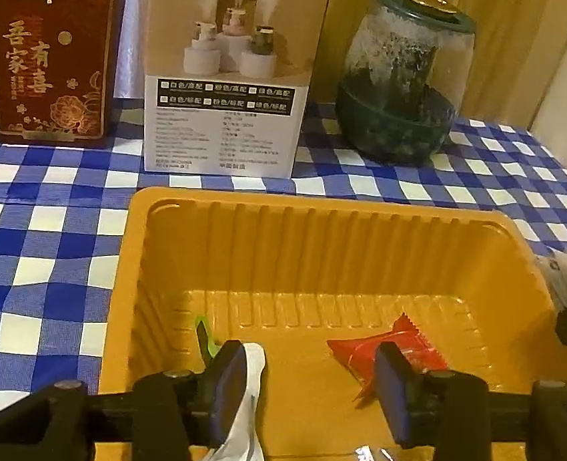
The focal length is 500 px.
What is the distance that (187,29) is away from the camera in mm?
344

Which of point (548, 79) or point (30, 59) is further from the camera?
point (548, 79)

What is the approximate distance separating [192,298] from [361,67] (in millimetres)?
273

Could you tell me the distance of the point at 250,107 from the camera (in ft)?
1.295

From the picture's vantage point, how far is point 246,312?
0.324m

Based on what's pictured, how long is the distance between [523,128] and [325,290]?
48.5cm

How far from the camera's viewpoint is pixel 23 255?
0.318m

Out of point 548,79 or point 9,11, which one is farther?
point 548,79

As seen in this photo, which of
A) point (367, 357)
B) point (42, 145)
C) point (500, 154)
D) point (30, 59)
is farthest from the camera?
point (500, 154)

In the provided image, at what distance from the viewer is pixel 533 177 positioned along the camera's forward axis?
1.804 ft

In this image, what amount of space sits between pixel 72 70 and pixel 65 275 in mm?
177

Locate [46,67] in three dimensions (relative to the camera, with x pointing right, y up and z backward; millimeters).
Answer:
(-200, 136, -368)

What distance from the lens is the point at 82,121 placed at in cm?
40.9

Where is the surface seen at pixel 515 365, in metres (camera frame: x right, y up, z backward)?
(0.156, -0.092, -0.301)

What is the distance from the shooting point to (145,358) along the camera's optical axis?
0.236m

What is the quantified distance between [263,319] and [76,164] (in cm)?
22.2

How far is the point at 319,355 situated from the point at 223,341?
0.061 meters

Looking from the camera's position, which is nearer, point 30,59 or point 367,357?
point 367,357

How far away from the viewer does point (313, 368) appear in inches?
11.81

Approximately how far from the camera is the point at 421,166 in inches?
19.96

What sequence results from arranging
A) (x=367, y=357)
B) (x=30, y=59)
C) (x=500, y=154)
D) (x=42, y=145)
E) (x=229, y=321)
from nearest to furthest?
1. (x=367, y=357)
2. (x=229, y=321)
3. (x=30, y=59)
4. (x=42, y=145)
5. (x=500, y=154)

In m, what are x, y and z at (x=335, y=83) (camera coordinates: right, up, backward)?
(0.057, 0.164, -0.539)

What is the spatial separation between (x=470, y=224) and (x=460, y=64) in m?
0.178
